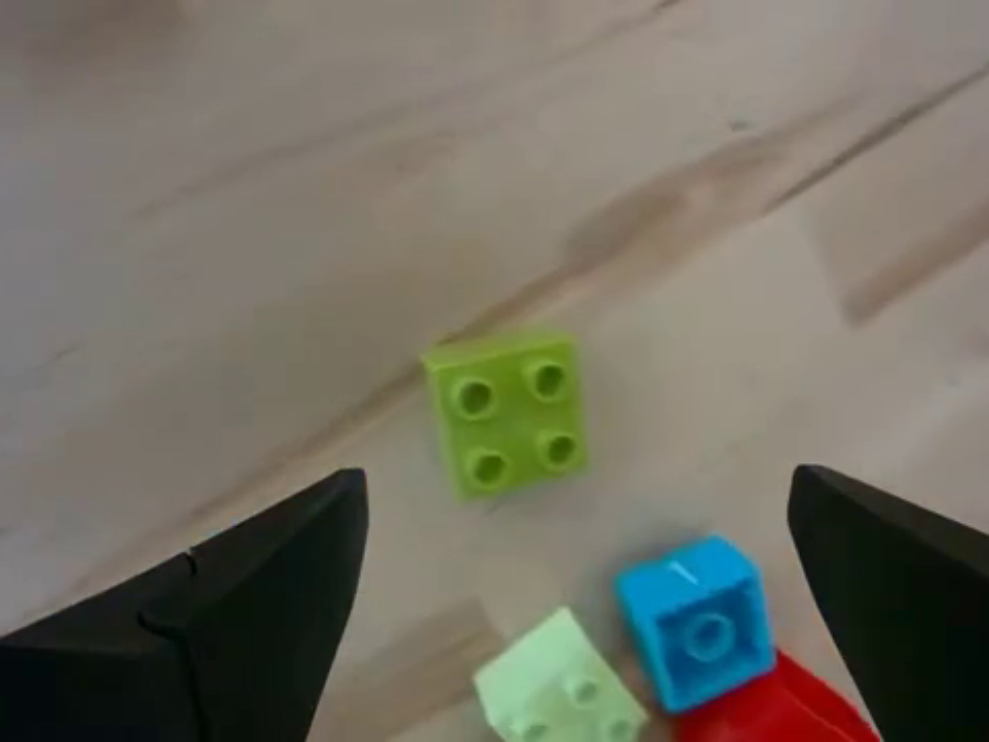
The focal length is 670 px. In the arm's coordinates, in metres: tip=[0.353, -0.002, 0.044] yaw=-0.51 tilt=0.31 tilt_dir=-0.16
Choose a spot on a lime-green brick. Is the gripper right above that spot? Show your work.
Lime-green brick: pixel (503, 411)
Going straight down, the gripper lands at: (521, 425)
Offset right in the image: about -0.003 m
Offset up in the image: about 0.003 m
Image right, in the arm's axes = (cos(yaw), sin(yaw)) = (cos(-0.51), sin(-0.51)) = (0.873, -0.488)
Image up, in the arm's axes = (-sin(yaw), cos(yaw)) = (0.488, 0.873)
Move = offset right * image right + offset up * image up = -0.003 * (0.873, -0.488) + 0.003 * (0.488, 0.873) = (-0.001, 0.004) m
Goal = tip + move = (0.353, -0.002) + (-0.001, 0.004) = (0.352, 0.002) m
Length of the move = sqrt((-0.001)^2 + 0.004^2) = 0.004 m
Lined up (within 0.02 m)? 0.004 < 0.02, so yes
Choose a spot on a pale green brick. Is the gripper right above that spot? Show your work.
Pale green brick: pixel (559, 679)
Going straight down, the gripper lands at: (521, 425)
Offset right in the image: about 0.010 m
Offset up in the image: about -0.068 m
Image right, in the arm's axes = (cos(yaw), sin(yaw)) = (cos(-0.51), sin(-0.51)) = (0.873, -0.488)
Image up, in the arm's axes = (-sin(yaw), cos(yaw)) = (0.488, 0.873)
Move = offset right * image right + offset up * image up = 0.010 * (0.873, -0.488) + (-0.068) * (0.488, 0.873) = (-0.024, -0.064) m
Goal = tip + move = (0.353, -0.002) + (-0.024, -0.064) = (0.329, -0.066) m
Length of the move = sqrt((-0.024)^2 + (-0.064)^2) = 0.068 m
Lined up (within 0.02 m)? 0.068 >= 0.02, so no
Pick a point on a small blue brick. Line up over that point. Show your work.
Small blue brick: pixel (693, 617)
Going straight down, the gripper lands at: (521, 425)
Offset right in the image: about 0.046 m
Offset up in the image: about -0.056 m
Image right, in the arm's axes = (cos(yaw), sin(yaw)) = (cos(-0.51), sin(-0.51)) = (0.873, -0.488)
Image up, in the arm's axes = (-sin(yaw), cos(yaw)) = (0.488, 0.873)
Move = offset right * image right + offset up * image up = 0.046 * (0.873, -0.488) + (-0.056) * (0.488, 0.873) = (0.013, -0.071) m
Goal = tip + move = (0.353, -0.002) + (0.013, -0.071) = (0.366, -0.073) m
Length of the move = sqrt(0.013^2 + (-0.071)^2) = 0.072 m
Lined up before moving (within 0.02 m)? 0.072 >= 0.02, so no
